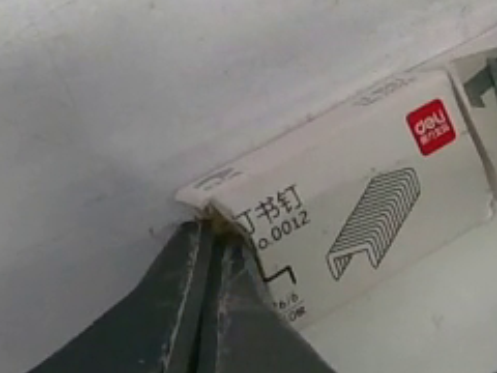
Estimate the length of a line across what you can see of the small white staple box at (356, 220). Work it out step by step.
True size ~ 3.1 cm
Endpoints: (306, 125), (386, 276)
Size in the image = sqrt((386 - 306)**2 + (276 - 125)**2) = 171 px
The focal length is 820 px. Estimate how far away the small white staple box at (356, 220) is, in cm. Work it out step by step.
Depth = focal length * true size / size in the image = 820 * 3.1 / 171 = 14.9 cm
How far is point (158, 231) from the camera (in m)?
0.149
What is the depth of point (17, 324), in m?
0.142
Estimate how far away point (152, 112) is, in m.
0.146
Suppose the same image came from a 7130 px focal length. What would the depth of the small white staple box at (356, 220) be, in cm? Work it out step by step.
Depth = focal length * true size / size in the image = 7130 * 3.1 / 171 = 129.3 cm
